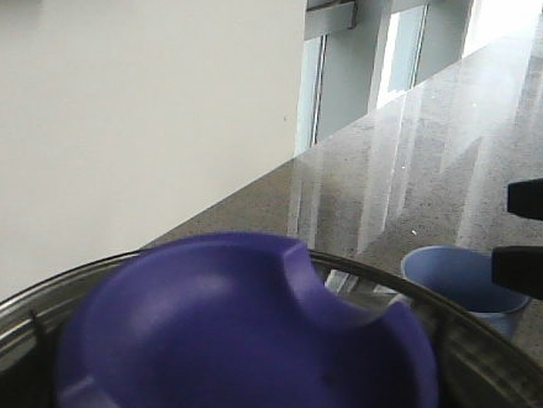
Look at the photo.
(1) Estimate how far from the lens the spot at pixel <499, 147> is.
Solution: About 93.1 cm.
(2) How far is the spot at pixel <63, 197> from where the picture was taken?
Solution: About 50.9 cm.
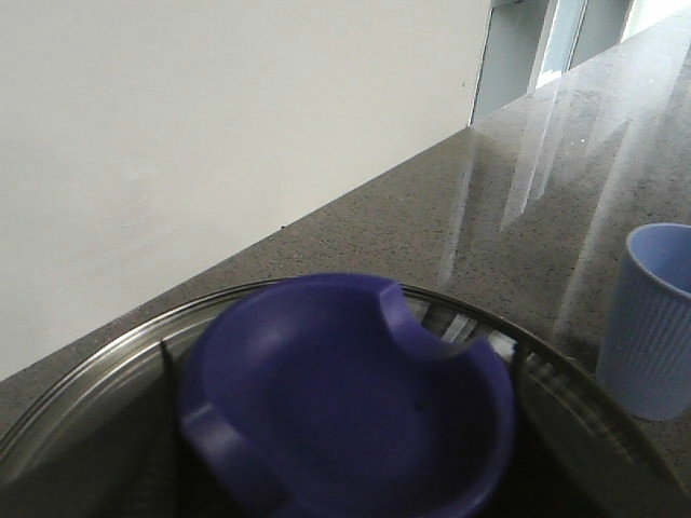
(3) Estimate how far from the lens the spot at pixel <97, 440> is.
Solution: About 8.4 cm.
(4) How far is the spot at pixel <445, 38> from where the picture was taken?
Solution: About 59.1 cm.
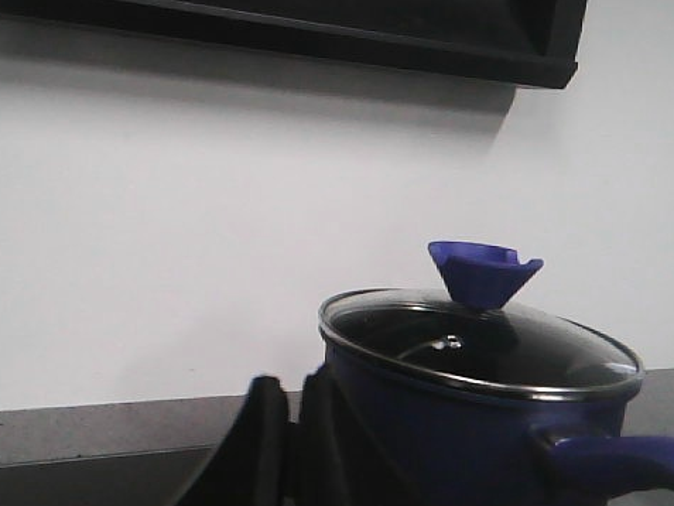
(5) Estimate how far from the lens the spot at pixel <207, 64> is.
Solution: About 56.8 cm.
(6) How far is the spot at pixel <247, 147> from where the picture was taken?
Solution: About 59.8 cm.
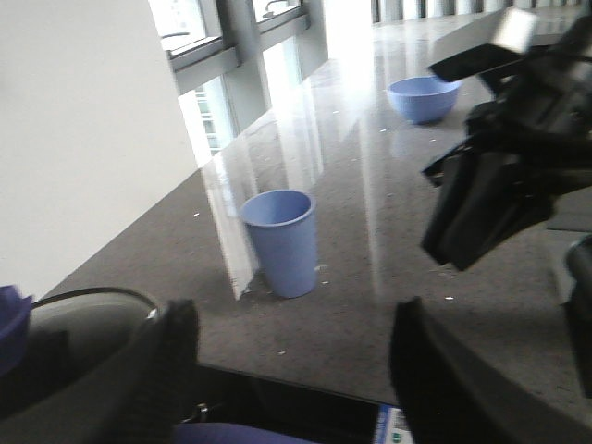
(7) Estimate how far from the lens the spot at pixel <571, 367> is.
Solution: About 39.5 cm.
(8) How far is the spot at pixel <473, 268> from where the picture was taken?
Solution: About 53.0 cm.
